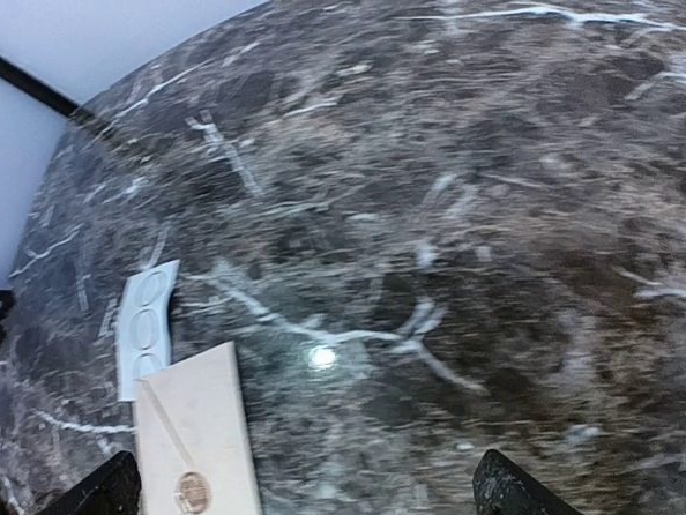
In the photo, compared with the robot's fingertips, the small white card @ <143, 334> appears higher.
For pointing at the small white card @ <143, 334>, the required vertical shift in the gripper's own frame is down.
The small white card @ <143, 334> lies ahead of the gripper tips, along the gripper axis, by 19cm.
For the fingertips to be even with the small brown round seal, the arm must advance 9cm.
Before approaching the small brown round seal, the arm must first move 8cm to the left and 14cm down.
